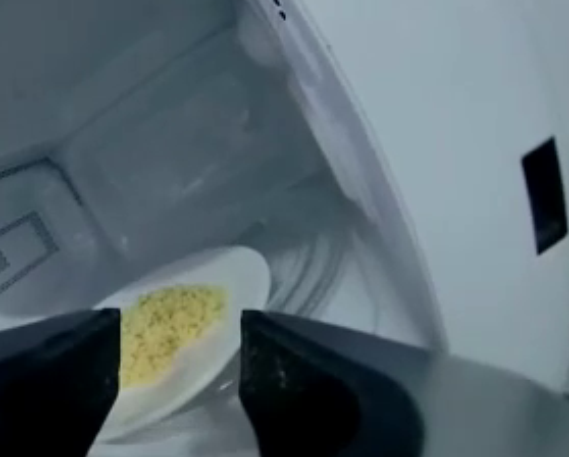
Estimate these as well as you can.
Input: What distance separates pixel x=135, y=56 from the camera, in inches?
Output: About 8.5 inches.
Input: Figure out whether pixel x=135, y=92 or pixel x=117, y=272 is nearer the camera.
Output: Pixel x=135, y=92.
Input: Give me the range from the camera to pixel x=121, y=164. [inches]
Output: About 12.9 inches.
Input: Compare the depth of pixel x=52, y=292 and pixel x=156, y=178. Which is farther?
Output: Pixel x=156, y=178.
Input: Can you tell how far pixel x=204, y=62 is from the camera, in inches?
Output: About 11.0 inches.
